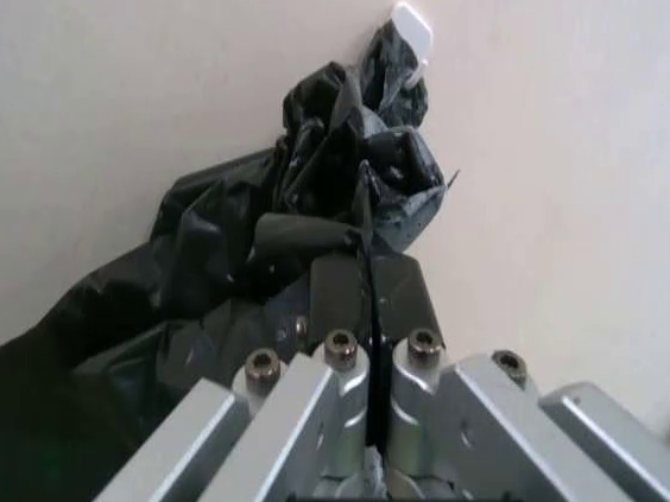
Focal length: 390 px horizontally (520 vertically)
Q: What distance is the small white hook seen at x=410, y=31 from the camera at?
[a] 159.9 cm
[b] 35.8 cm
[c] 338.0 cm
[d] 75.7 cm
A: [b]
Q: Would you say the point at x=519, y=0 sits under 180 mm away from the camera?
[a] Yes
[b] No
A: [b]
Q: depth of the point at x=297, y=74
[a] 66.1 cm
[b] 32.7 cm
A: [b]
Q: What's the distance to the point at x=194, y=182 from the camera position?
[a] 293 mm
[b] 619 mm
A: [a]
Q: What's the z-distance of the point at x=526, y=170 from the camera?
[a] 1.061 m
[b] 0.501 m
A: [b]
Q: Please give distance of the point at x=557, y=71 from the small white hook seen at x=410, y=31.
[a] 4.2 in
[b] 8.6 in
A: [b]
